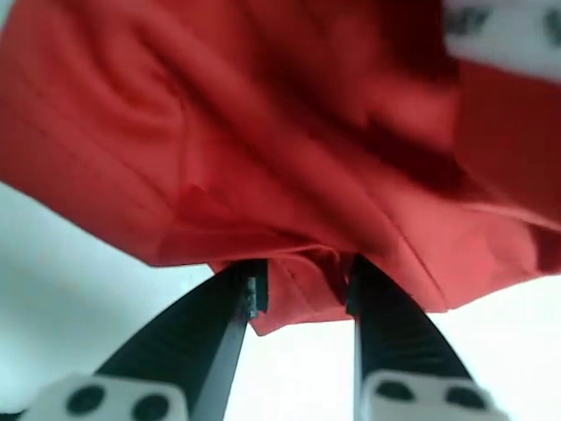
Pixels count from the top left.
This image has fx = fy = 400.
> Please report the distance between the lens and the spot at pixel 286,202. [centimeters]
Close to 11.8 centimeters.
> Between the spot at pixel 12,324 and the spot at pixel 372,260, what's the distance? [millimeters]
I'd say 123 millimeters.
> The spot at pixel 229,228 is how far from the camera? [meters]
Its depth is about 0.121 meters.
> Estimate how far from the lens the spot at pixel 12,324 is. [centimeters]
Somewhere near 13.9 centimeters.
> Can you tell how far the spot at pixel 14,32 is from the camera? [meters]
Its depth is about 0.099 meters.
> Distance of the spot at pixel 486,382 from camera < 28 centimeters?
Yes.
